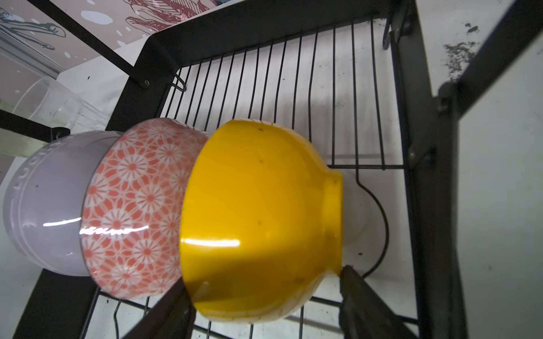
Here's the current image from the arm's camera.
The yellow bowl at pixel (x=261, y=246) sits 3 centimetres from the gripper's fingertips.
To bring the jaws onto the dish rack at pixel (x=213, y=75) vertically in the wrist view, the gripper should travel 7 centimetres up.
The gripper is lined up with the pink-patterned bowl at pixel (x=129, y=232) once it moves 7 centimetres to the left and 2 centimetres up.
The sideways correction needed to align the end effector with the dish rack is 8 centimetres to the left.
